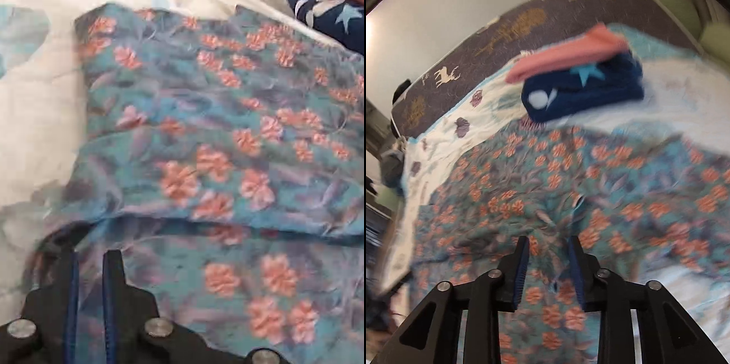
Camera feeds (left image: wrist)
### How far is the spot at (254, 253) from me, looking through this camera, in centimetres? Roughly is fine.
Approx. 15 centimetres

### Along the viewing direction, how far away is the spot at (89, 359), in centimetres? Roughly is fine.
Approx. 10 centimetres

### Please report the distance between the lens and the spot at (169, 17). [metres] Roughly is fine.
Approx. 0.25 metres

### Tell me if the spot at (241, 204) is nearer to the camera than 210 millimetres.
Yes

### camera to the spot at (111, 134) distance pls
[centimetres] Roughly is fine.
Approx. 16 centimetres

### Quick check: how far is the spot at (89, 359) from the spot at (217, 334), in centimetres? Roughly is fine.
Approx. 5 centimetres

